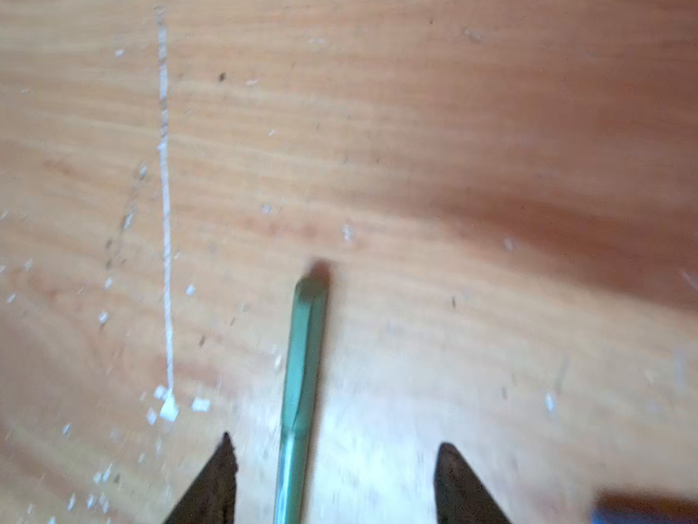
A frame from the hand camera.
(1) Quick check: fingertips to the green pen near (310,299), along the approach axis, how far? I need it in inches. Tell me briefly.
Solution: The green pen near (310,299): 2.6 inches.
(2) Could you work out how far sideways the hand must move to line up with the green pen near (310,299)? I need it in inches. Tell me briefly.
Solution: Looks like 0.3 inches to the left.
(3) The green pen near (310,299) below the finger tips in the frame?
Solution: No.
